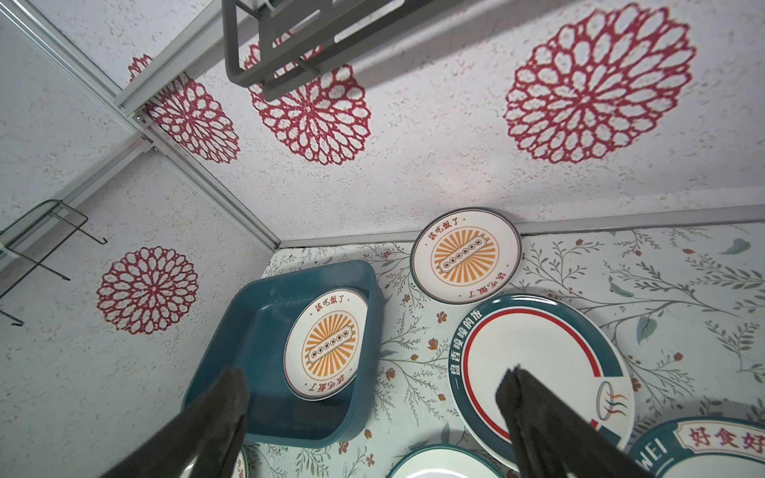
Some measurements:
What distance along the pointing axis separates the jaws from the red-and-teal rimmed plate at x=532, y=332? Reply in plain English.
Looking down the gripper's axis, the fingertips are behind the red-and-teal rimmed plate at x=532, y=332 by 18.3 cm.
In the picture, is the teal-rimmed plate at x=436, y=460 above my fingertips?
No.
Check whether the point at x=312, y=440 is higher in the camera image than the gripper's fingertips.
No.
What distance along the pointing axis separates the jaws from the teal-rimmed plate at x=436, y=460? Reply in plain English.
Looking down the gripper's axis, the fingertips are behind the teal-rimmed plate at x=436, y=460 by 9.8 cm.
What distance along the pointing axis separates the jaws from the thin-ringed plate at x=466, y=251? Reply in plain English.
Looking down the gripper's axis, the fingertips are behind the thin-ringed plate at x=466, y=251 by 32.6 cm.
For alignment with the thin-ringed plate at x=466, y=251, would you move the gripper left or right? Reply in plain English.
To grasp the thin-ringed plate at x=466, y=251, the jaws have to slide right.
